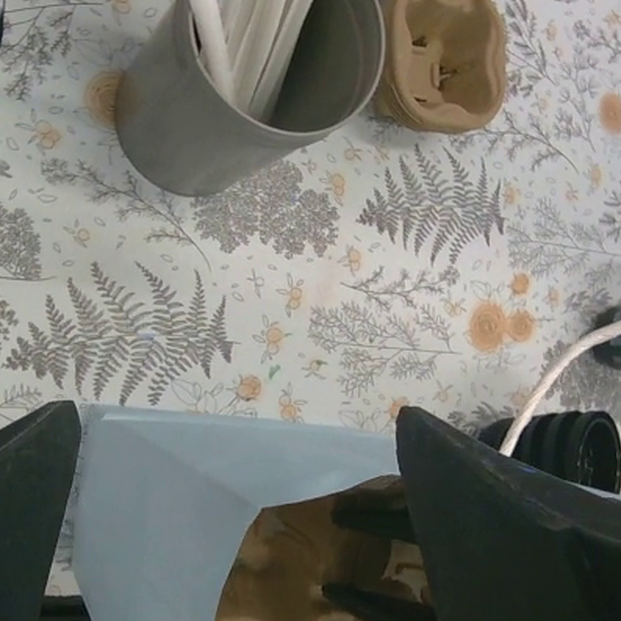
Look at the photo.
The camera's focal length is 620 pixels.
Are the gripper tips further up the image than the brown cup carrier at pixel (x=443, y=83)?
No.
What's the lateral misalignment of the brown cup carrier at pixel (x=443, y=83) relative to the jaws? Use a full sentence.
Measured sideways from the fingers, the position of the brown cup carrier at pixel (x=443, y=83) is 162 millimeters right.
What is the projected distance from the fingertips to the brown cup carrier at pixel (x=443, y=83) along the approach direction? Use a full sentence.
Along the tool axis, the brown cup carrier at pixel (x=443, y=83) sits beyond the tool tip by 398 millimeters.
